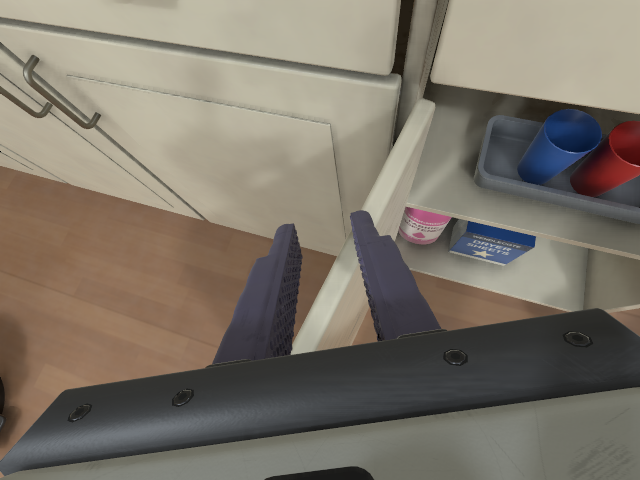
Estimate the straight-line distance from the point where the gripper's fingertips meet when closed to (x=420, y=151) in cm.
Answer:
15.4

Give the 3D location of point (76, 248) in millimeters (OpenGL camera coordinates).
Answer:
(-770, -27, -1059)

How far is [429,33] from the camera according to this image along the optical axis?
0.245 metres

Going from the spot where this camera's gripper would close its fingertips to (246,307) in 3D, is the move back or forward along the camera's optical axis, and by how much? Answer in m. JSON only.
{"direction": "back", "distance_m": 0.086}

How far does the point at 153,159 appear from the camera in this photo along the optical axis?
0.599 metres

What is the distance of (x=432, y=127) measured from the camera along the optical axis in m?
0.606

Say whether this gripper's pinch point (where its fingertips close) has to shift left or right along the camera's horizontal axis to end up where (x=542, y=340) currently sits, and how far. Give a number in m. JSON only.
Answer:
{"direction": "right", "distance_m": 0.042}

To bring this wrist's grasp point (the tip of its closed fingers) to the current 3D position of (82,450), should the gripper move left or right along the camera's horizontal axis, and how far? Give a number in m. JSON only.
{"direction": "left", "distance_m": 0.050}

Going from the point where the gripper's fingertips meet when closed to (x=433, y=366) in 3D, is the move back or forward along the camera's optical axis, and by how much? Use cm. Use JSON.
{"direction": "back", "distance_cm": 14.1}

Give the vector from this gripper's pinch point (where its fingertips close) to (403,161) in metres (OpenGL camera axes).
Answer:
(0.059, 0.056, -0.042)

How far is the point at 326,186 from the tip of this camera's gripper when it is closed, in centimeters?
28.1

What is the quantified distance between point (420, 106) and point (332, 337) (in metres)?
0.200

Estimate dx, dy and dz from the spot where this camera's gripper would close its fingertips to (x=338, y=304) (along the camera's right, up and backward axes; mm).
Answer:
(9, -46, -17)

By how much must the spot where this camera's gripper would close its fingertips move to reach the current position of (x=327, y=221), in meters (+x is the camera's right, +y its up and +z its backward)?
(0.010, 0.031, -0.410)

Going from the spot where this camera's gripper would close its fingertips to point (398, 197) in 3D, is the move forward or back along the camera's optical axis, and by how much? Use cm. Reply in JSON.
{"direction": "forward", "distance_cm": 9.0}

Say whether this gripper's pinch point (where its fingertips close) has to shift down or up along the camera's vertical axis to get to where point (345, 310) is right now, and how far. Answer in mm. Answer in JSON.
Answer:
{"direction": "down", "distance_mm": 63}

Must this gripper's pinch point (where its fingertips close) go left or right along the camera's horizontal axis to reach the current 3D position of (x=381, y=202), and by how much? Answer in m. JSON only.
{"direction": "right", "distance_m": 0.041}

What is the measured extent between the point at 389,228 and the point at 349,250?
13.2 cm

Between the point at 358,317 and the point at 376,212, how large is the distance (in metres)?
0.331

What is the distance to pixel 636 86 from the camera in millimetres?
212
